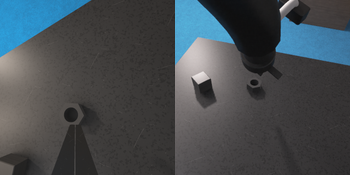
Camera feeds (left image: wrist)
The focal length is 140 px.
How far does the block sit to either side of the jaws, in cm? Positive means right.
-10.4
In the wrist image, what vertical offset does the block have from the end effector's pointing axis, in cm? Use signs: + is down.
8.9
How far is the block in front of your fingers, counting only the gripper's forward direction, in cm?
3.0
